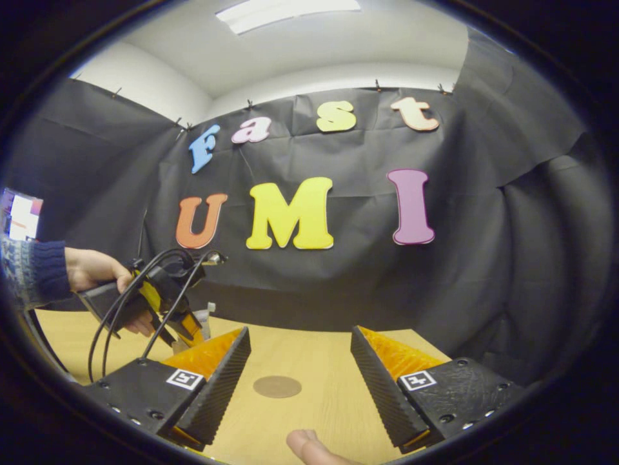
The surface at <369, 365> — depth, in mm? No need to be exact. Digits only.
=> 94
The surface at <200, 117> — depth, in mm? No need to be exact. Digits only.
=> 1625
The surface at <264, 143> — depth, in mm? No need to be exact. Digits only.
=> 958
